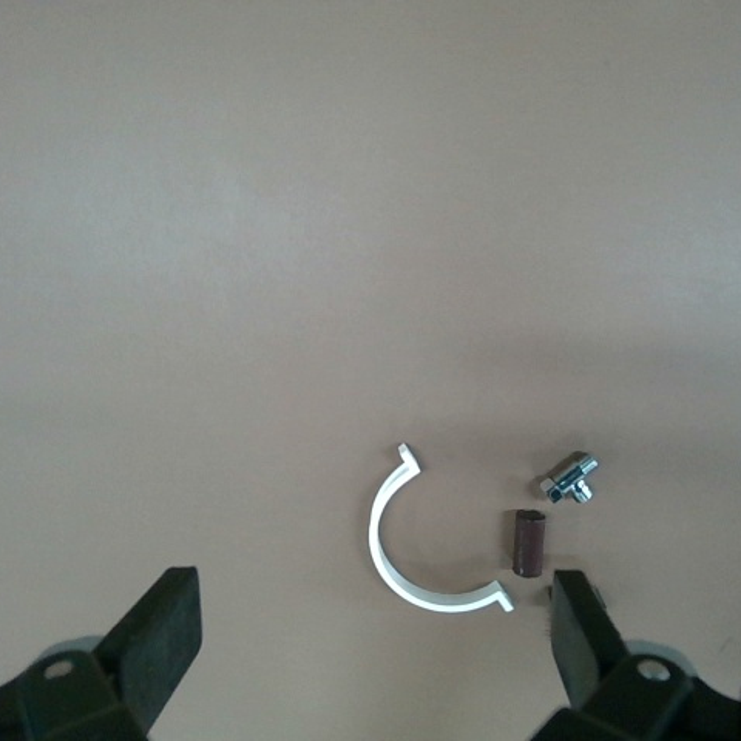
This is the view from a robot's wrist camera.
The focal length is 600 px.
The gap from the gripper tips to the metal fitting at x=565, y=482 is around 44.9 centimeters.
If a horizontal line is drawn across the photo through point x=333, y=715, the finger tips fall above it.
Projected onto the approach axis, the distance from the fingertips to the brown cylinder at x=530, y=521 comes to 40.9 centimeters.
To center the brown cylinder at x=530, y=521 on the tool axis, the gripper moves 12.3 centimeters to the right and 11.4 centimeters down.
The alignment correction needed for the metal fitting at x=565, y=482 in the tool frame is 15.8 centimeters to the right and 7.7 centimeters down.
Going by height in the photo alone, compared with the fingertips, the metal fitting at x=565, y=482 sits higher.
